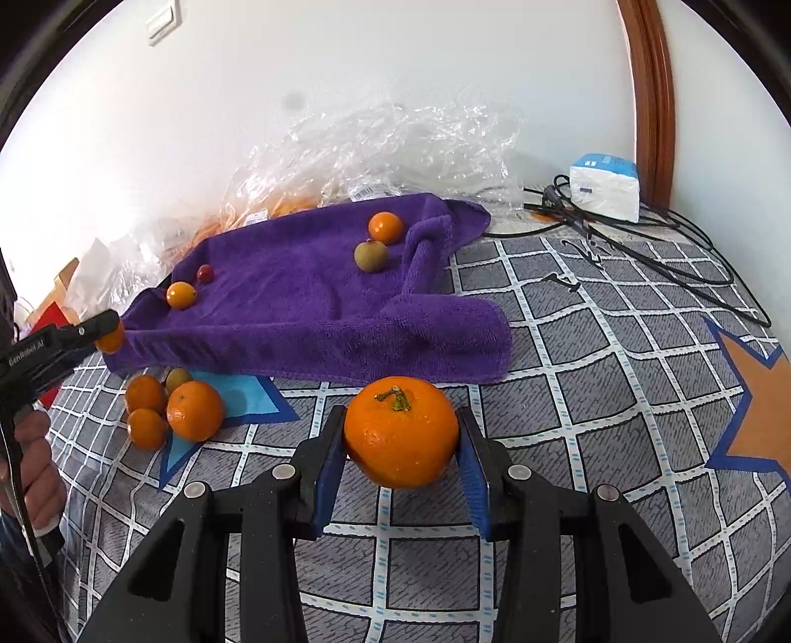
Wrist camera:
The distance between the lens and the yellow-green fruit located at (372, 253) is 9.3 inches.
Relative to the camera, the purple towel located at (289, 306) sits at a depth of 9.3 inches.
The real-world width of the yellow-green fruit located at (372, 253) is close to 1.1 inches.
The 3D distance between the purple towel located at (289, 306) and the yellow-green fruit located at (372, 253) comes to 3.1 inches.
